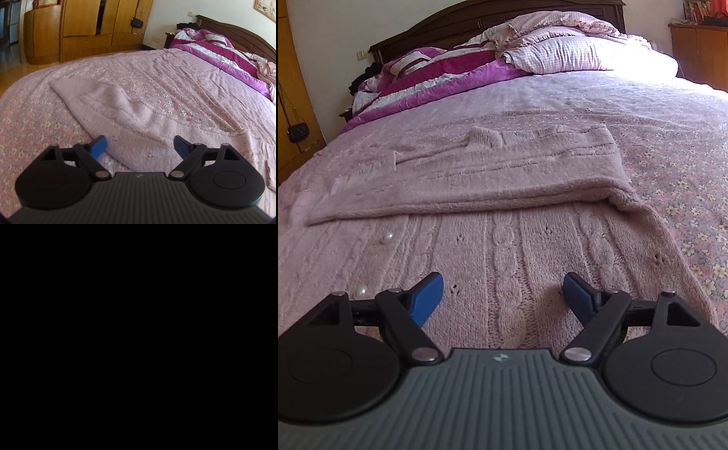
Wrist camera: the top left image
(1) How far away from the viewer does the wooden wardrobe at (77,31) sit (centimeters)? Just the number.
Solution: 118.8
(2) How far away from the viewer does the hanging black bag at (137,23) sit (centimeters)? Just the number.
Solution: 181.2
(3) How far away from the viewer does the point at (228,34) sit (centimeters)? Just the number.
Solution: 130.4
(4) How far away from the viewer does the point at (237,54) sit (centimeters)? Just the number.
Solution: 109.9
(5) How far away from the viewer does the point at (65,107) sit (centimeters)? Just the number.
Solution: 19.2
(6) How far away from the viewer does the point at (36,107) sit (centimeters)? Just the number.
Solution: 17.3
